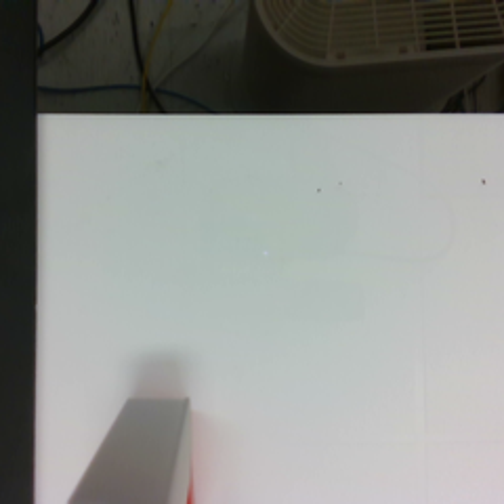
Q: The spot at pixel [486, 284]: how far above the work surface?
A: 0.0 centimeters
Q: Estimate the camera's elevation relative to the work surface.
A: 31.2 centimeters
